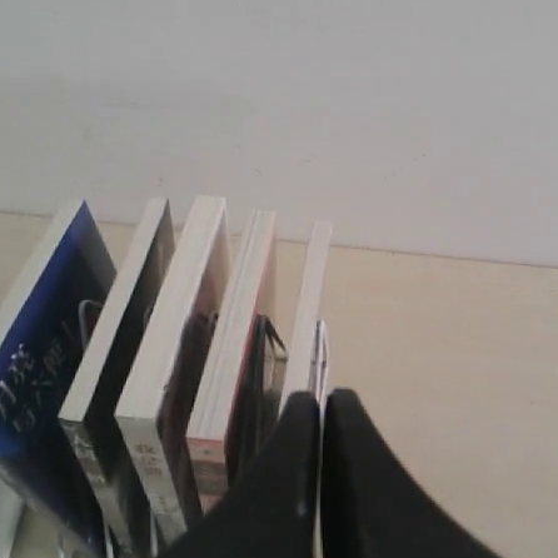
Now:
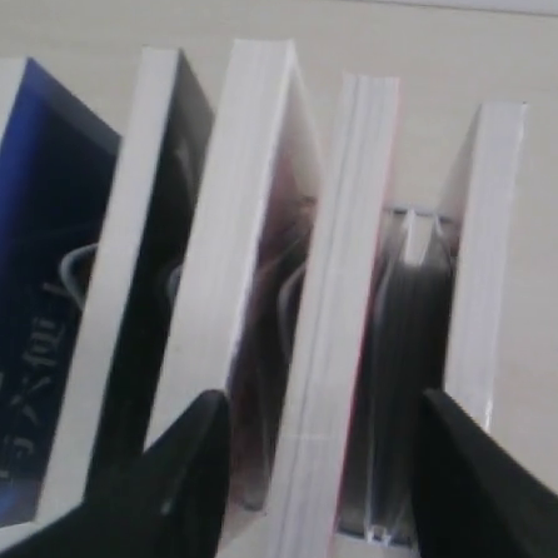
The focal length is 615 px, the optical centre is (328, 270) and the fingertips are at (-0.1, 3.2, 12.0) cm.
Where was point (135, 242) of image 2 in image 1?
[131, 287]
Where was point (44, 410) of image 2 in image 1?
[45, 398]
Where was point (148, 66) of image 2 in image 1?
[150, 207]
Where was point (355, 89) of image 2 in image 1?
[254, 218]
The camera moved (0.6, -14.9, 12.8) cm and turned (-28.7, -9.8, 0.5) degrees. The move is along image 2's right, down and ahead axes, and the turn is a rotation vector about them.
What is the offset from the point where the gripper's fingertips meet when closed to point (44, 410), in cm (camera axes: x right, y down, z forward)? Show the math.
In image 1: (45, 398)
Lens distortion: small
With the camera's turn undone = (45, 398) rotated by (28.7, 9.8, -0.5) degrees = (161, 86)
Disparity in y = 86 − 410 = -324 px
Pixels from centre = 86 − 270 = -184 px
Depth = (focal length × move down − pixels from centre × move ahead) ÷ disparity = (615 × (-14.9) − (-184) × 12.8) ÷ (-324) = (-9163.5 − (-2355.2)) ÷ (-324) = -6808.3 ÷ (-324) = 21.0 cm
Right of the camera = (x − centre x) × depth ÷ focal length = (44 − 328) × 21.0 ÷ 615 = -9.7 cm
Down from the camera = (y − centre y) × depth ÷ focal length = (410 − 270) × 21.0 ÷ 615 = 4.8 cm
Offset = (right, down, depth) − fingertips = (-9.7, 4.8, 21.0) − (-0.1, 3.2, 12.0) = (-9.6, 1.6, 9.0) cm
Between the fingers? no
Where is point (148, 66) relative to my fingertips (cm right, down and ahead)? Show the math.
In image 1: (150, 207)
Lens distortion: small
With the camera's turn undone = (150, 207) rotated by (28.7, 9.8, -0.5) degrees = (236, -142)
Disparity in y = -142 − 66 = -208 px
Pixels from centre = -142 − 270 = -412 px
Depth = (focal length × move down − pixels from centre × move ahead) ÷ disparity = (615 × (-14.9) − (-412) × 12.8) ÷ (-208) = (-9163.5 − (-5273.6)) ÷ (-208) = -3889.9 ÷ (-208) = 18.7 cm
Right of the camera = (x − centre x) × depth ÷ focal length = (148 − 328) × 18.7 ÷ 615 = -5.5 cm
Down from the camera = (y − centre y) × depth ÷ focal length = (66 − 270) × 18.7 ÷ 615 = -6.2 cm
Offset = (right, down, depth) − fingertips = (-5.5, -6.2, 18.7) − (-0.1, 3.2, 12.0) = (-5.4, -9.4, 6.7) cm
Between the fingers? no
